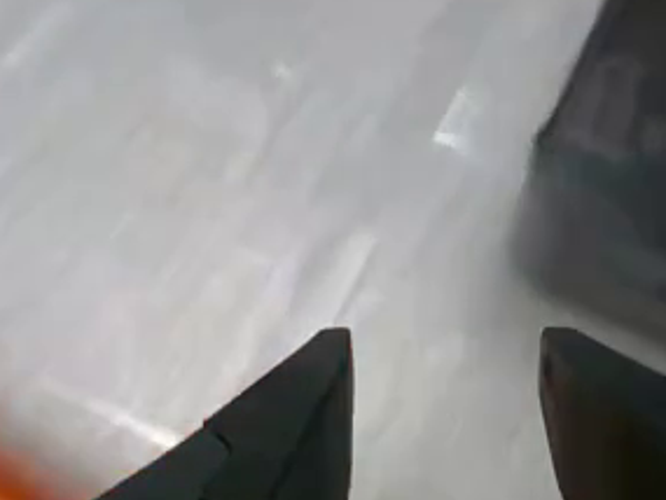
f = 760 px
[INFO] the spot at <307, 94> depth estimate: 34 cm
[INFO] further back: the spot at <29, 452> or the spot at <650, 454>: the spot at <29, 452>
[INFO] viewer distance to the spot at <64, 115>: 34 cm
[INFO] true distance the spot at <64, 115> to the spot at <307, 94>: 11 cm
